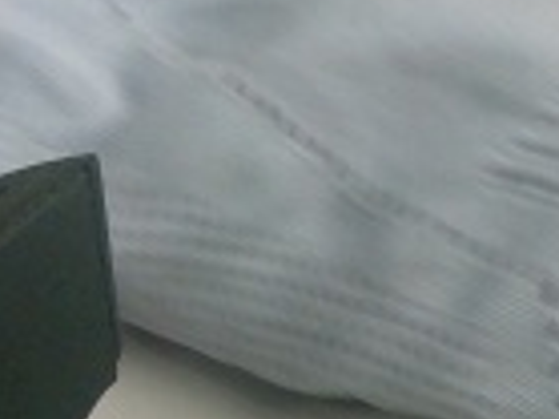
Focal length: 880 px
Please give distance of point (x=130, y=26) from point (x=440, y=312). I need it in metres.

about 0.094 metres

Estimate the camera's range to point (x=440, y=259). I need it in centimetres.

about 15.6 centimetres

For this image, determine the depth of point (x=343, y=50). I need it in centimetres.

about 17.3 centimetres

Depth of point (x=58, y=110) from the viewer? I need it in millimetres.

about 192 millimetres

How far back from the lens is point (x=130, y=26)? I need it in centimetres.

about 19.8 centimetres

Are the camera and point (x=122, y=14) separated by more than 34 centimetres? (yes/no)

no

